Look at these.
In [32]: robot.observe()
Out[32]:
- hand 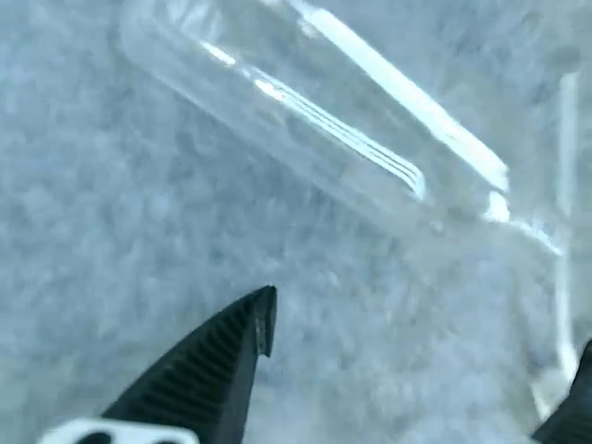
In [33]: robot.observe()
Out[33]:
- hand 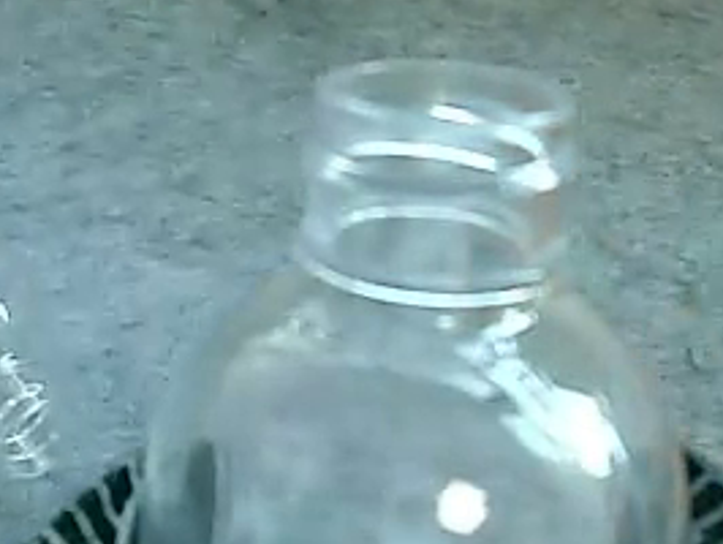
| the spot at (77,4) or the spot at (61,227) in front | The spot at (61,227). |
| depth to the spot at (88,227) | 30.0 centimeters. |
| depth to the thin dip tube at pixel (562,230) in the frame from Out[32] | 13.2 centimeters. |
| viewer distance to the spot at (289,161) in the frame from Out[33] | 32.3 centimeters. |
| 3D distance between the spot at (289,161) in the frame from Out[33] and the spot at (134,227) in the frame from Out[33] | 4.7 centimeters. |
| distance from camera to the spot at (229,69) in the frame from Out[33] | 35.6 centimeters. |
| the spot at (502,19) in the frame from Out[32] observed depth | 11.7 centimeters. |
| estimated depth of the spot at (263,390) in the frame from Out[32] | 13.5 centimeters. |
